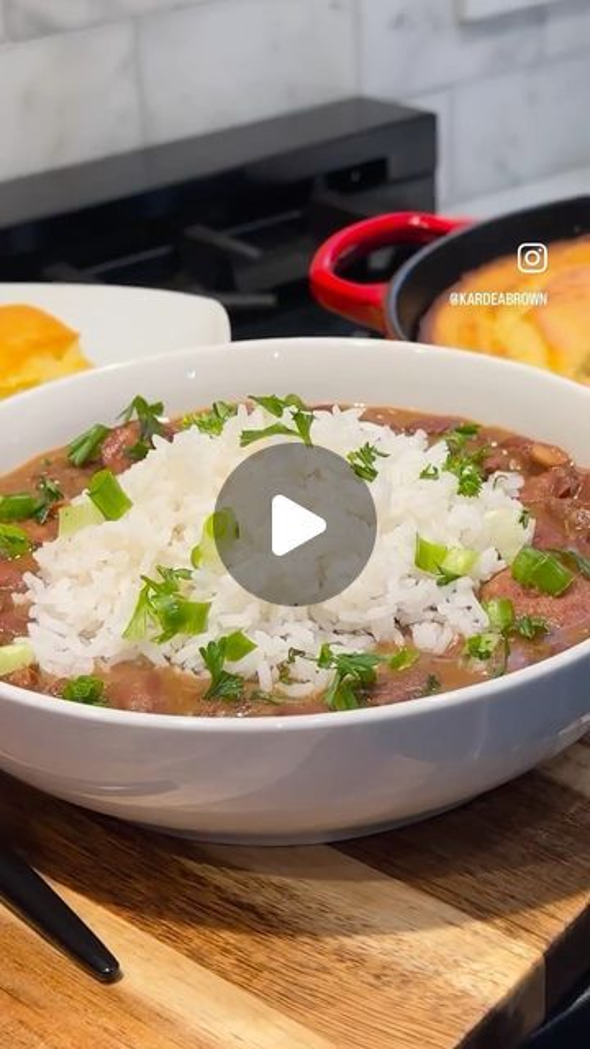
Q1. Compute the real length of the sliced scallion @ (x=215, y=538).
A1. 2.0 cm

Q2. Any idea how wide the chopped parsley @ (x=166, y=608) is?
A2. 2.6 cm

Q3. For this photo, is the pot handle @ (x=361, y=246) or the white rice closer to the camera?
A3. The white rice

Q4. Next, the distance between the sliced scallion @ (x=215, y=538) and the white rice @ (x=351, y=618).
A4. 4.9 cm

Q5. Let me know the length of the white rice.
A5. 14.7 cm

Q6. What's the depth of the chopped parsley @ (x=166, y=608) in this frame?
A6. 63.6 cm

